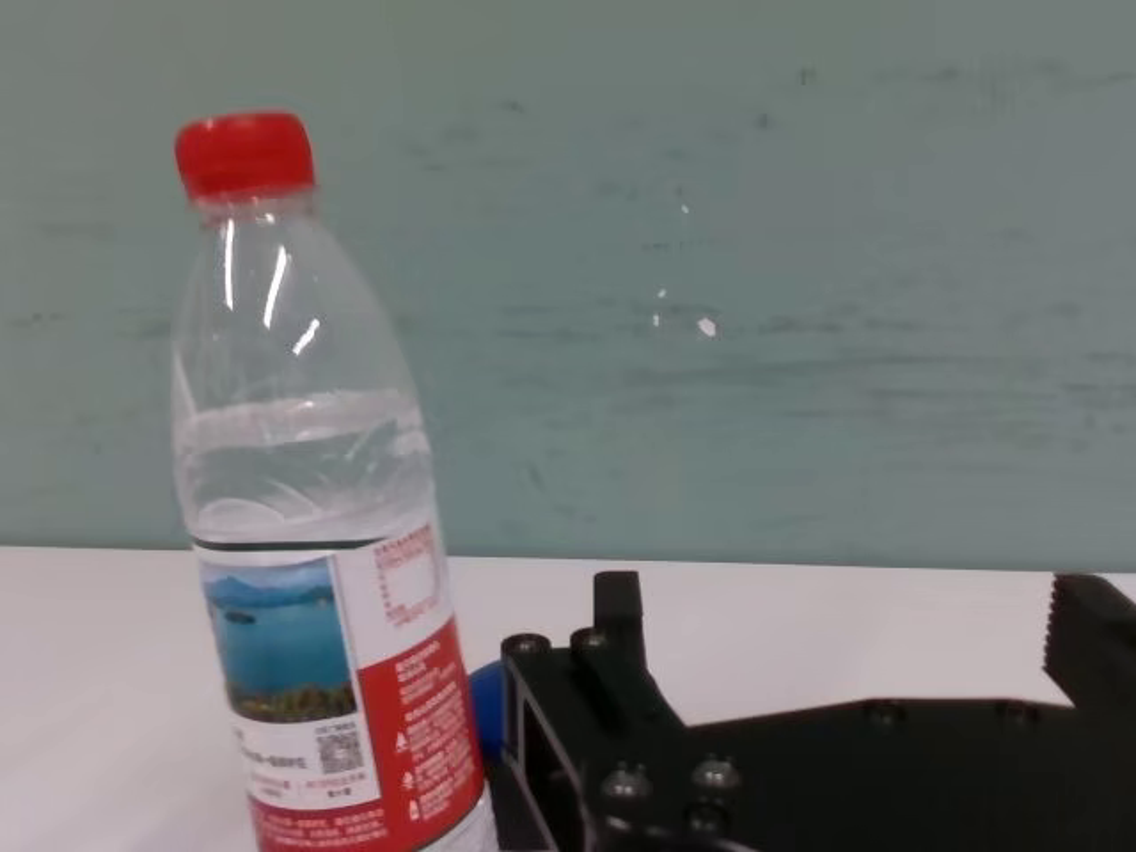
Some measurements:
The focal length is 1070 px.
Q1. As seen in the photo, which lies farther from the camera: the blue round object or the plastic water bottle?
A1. the blue round object

